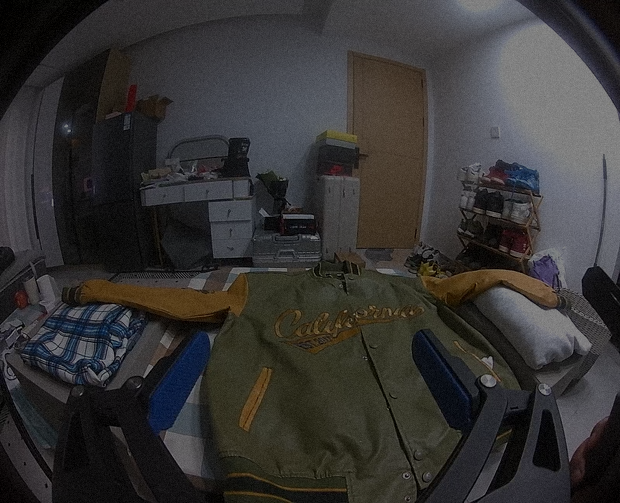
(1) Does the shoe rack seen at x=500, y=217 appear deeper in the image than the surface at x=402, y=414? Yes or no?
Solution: yes
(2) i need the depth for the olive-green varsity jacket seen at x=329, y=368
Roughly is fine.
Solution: around 34 cm
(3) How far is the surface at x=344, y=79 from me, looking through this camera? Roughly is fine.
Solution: around 176 cm
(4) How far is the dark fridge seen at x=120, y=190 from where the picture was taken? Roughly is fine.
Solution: around 135 cm
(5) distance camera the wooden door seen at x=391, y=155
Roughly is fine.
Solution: around 210 cm
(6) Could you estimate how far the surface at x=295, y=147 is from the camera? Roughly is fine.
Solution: around 193 cm
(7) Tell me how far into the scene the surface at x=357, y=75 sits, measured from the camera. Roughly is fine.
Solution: around 175 cm
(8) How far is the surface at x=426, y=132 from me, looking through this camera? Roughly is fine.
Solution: around 205 cm
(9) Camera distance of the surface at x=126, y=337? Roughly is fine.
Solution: around 29 cm
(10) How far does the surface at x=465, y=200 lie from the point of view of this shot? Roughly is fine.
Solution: around 140 cm
